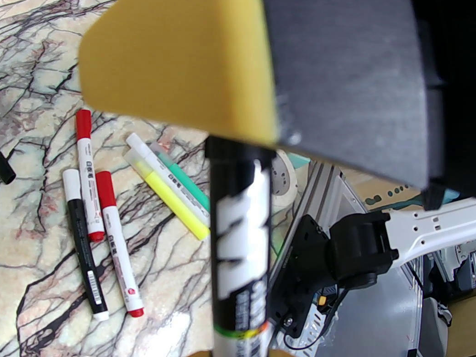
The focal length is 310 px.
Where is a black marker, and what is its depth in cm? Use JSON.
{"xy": [240, 244], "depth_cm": 6.7}
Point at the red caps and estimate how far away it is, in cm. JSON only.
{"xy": [82, 124], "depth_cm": 27.9}
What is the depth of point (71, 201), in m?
0.247
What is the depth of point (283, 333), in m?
0.375
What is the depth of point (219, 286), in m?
0.071
